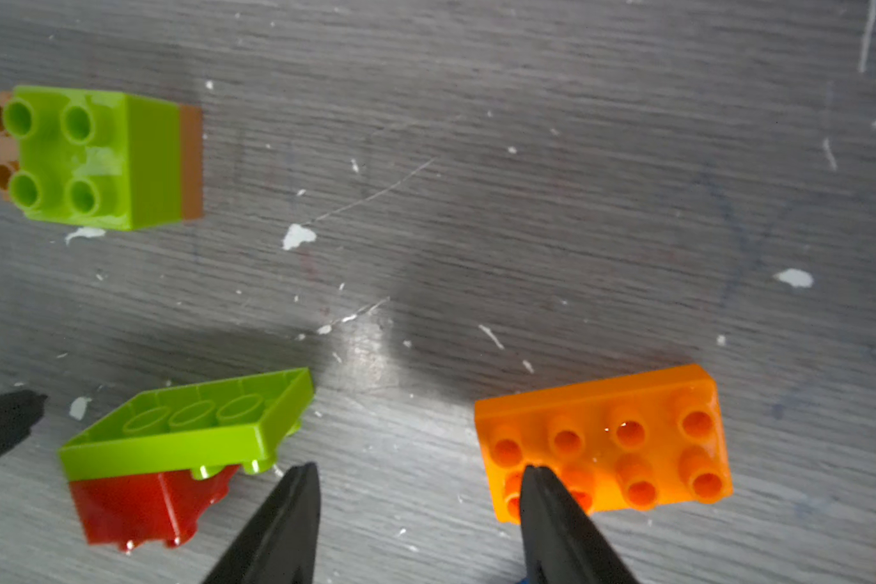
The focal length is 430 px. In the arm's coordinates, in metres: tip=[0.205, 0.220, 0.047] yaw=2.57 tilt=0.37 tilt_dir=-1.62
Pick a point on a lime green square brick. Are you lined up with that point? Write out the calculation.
Lime green square brick: at (200, 428)
Spot straight below the gripper: (459, 403)
Error right in the image ≈ -0.063 m
Error up in the image ≈ 0.004 m
Image right, in the arm's axes = (cos(yaw), sin(yaw)) = (cos(2.57), sin(2.57)) = (-0.841, 0.541)
Image up, in the arm's axes = (-sin(yaw), cos(yaw)) = (-0.541, -0.841)
Move = error right × image right + error up × image up = -0.063 × (-0.841, 0.541) + 0.004 × (-0.541, -0.841) = (0.051, -0.037) m
Goal = tip + move = (0.205, 0.220) + (0.051, -0.037) = (0.256, 0.183) m
Distance to move = √(0.051² + (-0.037)²) = 0.063 m
Lined up (within 0.02 m)? 0.063 ≥ 0.02, so no
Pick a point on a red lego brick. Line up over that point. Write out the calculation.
Red lego brick: at (132, 508)
Spot straight below the gripper: (459, 403)
Error right in the image ≈ -0.082 m
Error up in the image ≈ -0.018 m
Image right, in the arm's axes = (cos(yaw), sin(yaw)) = (cos(2.57), sin(2.57)) = (-0.841, 0.541)
Image up, in the arm's axes = (-sin(yaw), cos(yaw)) = (-0.541, -0.841)
Move = error right × image right + error up × image up = -0.082 × (-0.841, 0.541) + (-0.018) × (-0.541, -0.841) = (0.079, -0.029) m
Goal = tip + move = (0.205, 0.220) + (0.079, -0.029) = (0.284, 0.191) m
Distance to move = √(0.079² + (-0.029)²) = 0.084 m
Lined up to begin with (within 0.02 m)? 0.084 ≥ 0.02, so no
